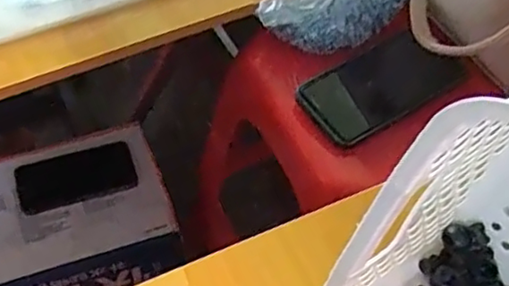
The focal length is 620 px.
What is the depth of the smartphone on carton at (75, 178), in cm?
88.2
